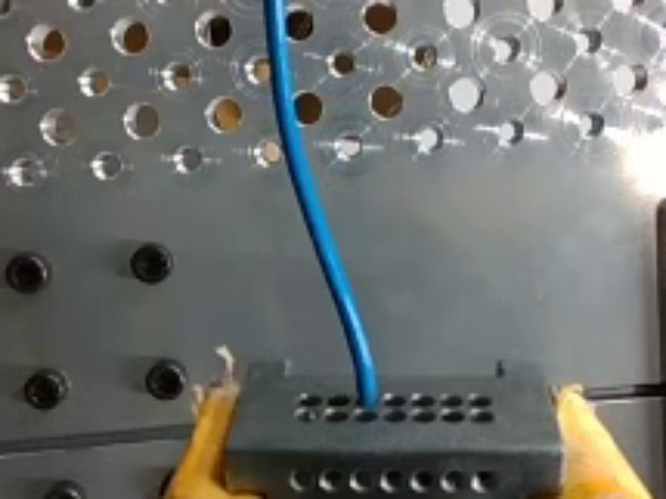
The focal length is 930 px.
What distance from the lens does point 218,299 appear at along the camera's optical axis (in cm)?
23.9

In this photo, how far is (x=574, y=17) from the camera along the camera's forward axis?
22.8 centimetres

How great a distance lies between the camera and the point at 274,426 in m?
0.115

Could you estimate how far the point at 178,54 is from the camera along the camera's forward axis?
23.1 centimetres

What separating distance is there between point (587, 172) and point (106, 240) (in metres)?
0.122

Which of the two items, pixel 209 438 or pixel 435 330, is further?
pixel 435 330

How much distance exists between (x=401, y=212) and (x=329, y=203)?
1.8cm

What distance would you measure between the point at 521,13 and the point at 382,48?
0.035 m

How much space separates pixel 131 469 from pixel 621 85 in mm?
159

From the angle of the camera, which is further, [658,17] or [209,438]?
[658,17]

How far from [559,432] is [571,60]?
13.9 centimetres

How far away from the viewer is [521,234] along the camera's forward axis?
0.772ft

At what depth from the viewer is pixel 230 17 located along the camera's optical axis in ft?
0.752

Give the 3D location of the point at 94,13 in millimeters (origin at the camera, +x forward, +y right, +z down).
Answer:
(230, -57, -56)

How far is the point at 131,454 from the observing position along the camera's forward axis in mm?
245

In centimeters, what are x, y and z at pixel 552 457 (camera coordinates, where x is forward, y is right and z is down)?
(10.9, 2.6, 2.5)

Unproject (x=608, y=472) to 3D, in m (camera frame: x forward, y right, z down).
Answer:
(0.114, 0.034, 0.028)

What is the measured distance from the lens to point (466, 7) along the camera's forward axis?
0.228 metres

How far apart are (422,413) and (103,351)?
143 millimetres

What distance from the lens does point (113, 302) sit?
0.785 ft
